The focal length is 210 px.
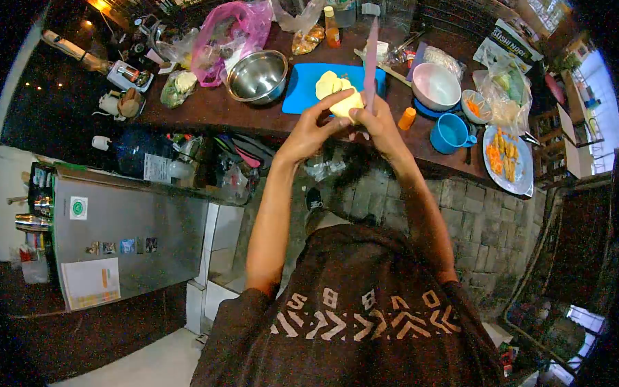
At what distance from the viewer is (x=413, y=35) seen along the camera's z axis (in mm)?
512

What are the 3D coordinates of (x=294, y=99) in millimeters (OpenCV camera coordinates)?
(-45, -280, 586)

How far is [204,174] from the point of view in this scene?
4.088 feet

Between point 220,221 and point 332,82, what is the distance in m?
1.106

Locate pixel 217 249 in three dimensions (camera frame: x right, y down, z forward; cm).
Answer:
(-60.2, 36.8, 125.5)

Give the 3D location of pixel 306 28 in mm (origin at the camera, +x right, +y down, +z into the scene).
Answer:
(-9, -555, 551)

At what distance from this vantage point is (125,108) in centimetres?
75.8

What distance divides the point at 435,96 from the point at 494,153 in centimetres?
26.5

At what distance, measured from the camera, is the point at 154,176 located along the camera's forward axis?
3.278ft

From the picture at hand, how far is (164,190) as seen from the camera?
1060 millimetres

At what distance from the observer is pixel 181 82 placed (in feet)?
2.110

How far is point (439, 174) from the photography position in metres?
1.442

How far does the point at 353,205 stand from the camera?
144.5cm

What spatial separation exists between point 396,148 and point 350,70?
413 millimetres

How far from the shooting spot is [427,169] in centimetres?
143.0

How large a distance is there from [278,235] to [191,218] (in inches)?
41.05
